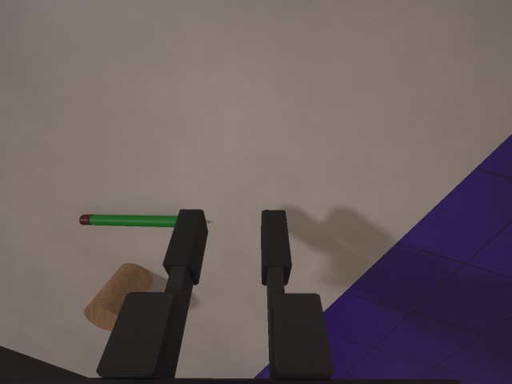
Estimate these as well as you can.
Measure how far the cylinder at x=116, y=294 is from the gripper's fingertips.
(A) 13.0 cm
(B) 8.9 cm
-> A
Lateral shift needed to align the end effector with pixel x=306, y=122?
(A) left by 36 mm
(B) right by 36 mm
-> B
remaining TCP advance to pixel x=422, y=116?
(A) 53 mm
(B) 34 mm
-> B
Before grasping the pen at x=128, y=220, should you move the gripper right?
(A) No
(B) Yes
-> A
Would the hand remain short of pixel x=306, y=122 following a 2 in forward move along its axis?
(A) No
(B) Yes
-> A
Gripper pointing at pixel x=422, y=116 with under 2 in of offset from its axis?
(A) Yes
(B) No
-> B
